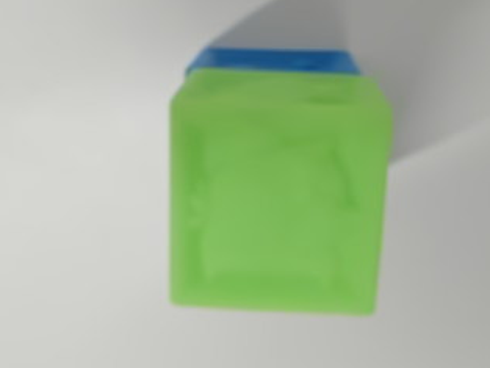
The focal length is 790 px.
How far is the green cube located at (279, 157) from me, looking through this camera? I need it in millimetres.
194

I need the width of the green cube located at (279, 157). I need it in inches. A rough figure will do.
2

